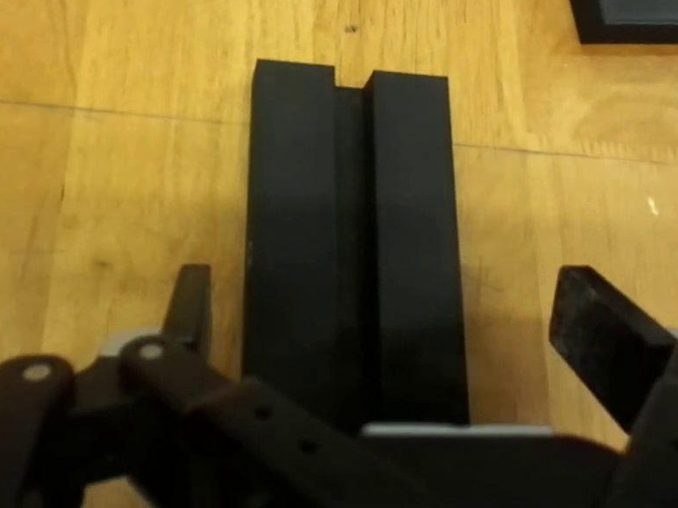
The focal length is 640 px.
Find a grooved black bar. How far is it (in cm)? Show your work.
Position in the image: (406, 97)
Endpoints: (375, 249), (457, 245)
Size in the image = √((457 − 375)² + (249 − 245)²) = 82 px
Physical size ≈ 2.5 cm
Depth = focal length × physical size / size in the image = 640 × 2.5 / 82 = 19.5 cm
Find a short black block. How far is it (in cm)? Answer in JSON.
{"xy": [642, 3], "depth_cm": 22.9}
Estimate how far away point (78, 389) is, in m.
0.107
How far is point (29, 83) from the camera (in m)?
0.204
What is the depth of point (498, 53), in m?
0.232
